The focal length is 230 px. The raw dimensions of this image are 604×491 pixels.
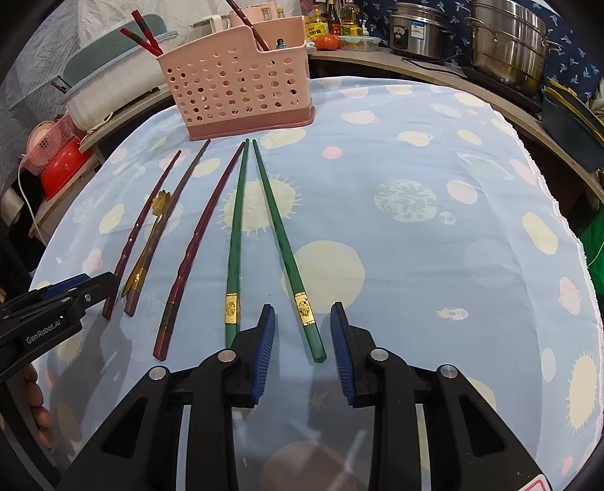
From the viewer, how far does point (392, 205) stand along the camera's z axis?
166 millimetres

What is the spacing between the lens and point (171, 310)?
0.14m

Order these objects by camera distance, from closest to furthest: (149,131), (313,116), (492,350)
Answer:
(492,350) → (313,116) → (149,131)

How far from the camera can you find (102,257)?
0.18 meters

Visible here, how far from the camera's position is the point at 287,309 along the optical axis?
0.13 m

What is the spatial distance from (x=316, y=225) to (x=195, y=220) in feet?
0.35

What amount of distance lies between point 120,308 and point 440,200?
0.27m

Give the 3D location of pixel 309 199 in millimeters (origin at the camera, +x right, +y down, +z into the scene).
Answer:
(5, -42, 180)

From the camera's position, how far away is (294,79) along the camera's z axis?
213mm

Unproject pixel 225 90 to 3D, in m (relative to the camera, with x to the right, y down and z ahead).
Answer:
(-0.094, -0.198, 0.221)

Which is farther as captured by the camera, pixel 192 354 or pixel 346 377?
pixel 192 354

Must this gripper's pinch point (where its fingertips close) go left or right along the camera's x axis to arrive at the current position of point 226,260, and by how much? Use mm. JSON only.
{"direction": "left", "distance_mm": 55}

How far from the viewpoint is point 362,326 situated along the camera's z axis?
120 millimetres

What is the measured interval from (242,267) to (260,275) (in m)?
0.01

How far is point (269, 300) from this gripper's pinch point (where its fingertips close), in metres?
0.02

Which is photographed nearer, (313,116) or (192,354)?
(192,354)

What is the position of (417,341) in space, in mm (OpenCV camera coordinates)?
(61, 47, 109)

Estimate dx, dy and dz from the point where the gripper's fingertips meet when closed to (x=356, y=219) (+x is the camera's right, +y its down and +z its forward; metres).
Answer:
(0.036, -0.061, 0.034)

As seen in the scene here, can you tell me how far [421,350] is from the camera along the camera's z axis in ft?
0.35

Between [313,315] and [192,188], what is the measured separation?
17.8 cm

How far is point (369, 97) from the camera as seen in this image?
287mm

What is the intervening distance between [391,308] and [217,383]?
0.323ft

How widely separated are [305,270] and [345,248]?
0.03 meters

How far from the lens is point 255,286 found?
143mm

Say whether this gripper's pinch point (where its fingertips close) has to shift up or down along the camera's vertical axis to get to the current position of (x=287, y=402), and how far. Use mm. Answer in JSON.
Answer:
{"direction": "down", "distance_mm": 38}

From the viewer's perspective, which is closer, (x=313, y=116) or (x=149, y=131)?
(x=313, y=116)

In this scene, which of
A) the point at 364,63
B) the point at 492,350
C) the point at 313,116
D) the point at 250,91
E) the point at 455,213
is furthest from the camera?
the point at 364,63
